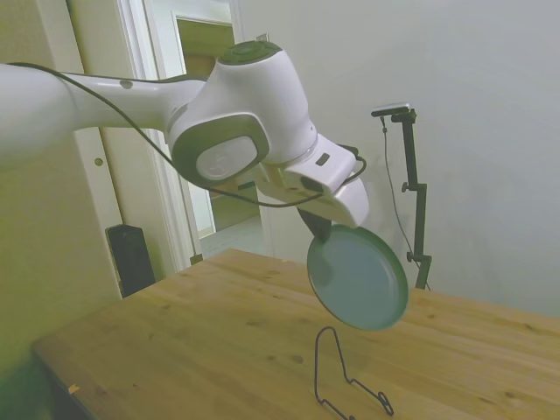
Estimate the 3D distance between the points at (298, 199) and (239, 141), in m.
0.176
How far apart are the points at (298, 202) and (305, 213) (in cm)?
3.9
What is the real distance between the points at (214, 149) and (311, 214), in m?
0.227
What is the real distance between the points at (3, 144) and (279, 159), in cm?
27.7
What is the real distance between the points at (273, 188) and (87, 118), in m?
0.271
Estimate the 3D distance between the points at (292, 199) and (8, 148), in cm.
35.1
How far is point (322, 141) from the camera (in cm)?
45.5
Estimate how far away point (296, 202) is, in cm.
53.6
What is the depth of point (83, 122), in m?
0.414
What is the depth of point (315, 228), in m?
0.585
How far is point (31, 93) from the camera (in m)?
0.328
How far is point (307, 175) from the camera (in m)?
0.430
